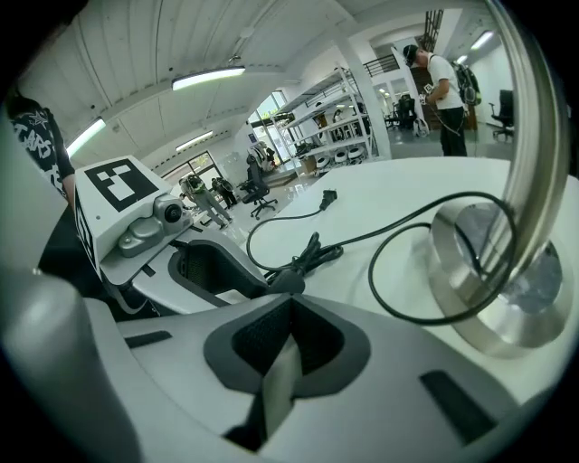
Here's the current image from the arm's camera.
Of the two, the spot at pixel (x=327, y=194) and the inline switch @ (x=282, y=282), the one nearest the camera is the inline switch @ (x=282, y=282).
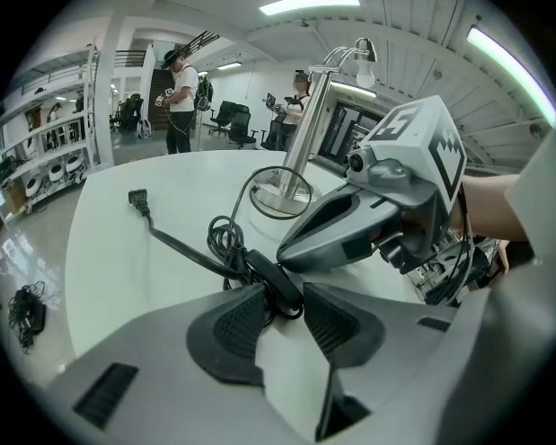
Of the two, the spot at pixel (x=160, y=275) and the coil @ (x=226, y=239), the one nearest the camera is the spot at pixel (x=160, y=275).
